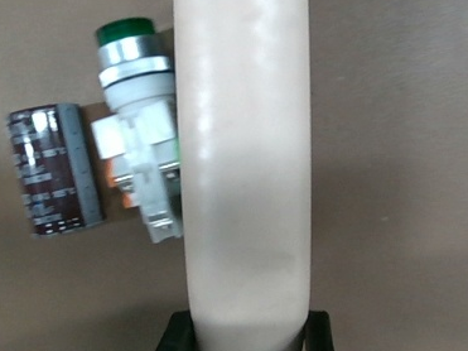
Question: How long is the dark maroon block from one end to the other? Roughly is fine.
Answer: 0.05 m

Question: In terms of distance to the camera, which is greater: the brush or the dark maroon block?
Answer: The dark maroon block

